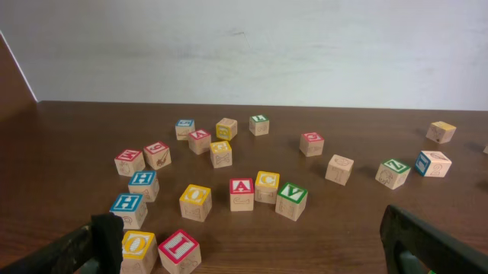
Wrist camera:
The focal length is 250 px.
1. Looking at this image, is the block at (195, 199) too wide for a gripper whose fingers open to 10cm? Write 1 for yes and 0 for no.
0
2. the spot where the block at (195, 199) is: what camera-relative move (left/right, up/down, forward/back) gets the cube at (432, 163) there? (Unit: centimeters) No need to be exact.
35cm to the left / 4cm down / 7cm back
